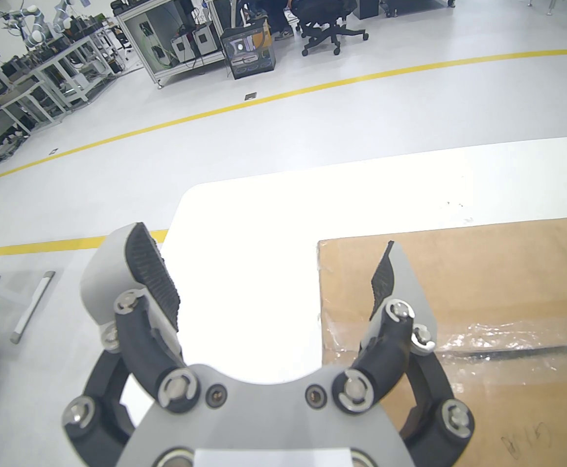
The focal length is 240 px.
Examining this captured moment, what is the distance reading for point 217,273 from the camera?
473 mm

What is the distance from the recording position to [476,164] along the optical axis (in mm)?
481

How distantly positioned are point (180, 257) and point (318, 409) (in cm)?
51.5

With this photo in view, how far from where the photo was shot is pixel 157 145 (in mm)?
2067

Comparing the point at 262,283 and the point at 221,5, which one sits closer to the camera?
the point at 262,283

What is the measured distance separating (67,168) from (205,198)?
2.699m

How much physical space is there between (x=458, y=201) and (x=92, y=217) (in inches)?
85.21

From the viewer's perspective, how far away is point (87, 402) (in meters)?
0.065

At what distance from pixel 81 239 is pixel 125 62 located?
446.7 cm

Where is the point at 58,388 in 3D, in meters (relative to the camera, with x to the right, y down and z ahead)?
(-1.073, 0.742, 0.974)

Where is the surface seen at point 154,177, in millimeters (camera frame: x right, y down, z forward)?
(-1025, -444, 1781)

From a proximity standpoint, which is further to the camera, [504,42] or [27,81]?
[27,81]

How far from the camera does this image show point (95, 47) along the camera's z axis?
11.300 feet

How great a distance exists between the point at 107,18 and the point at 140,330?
6.702m

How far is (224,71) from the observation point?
272.1 cm

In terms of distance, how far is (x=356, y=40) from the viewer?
7.926 feet

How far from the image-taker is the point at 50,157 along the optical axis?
99.16 inches

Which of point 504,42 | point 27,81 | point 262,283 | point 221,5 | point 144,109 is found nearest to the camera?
point 262,283

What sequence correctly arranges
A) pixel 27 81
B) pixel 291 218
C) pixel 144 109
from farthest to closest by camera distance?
1. pixel 27 81
2. pixel 144 109
3. pixel 291 218

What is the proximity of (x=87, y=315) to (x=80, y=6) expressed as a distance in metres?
6.482

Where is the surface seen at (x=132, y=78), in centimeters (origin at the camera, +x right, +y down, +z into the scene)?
(-242.9, -250.5, 346.3)

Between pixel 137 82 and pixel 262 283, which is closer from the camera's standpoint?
pixel 262 283

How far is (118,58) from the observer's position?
3847mm
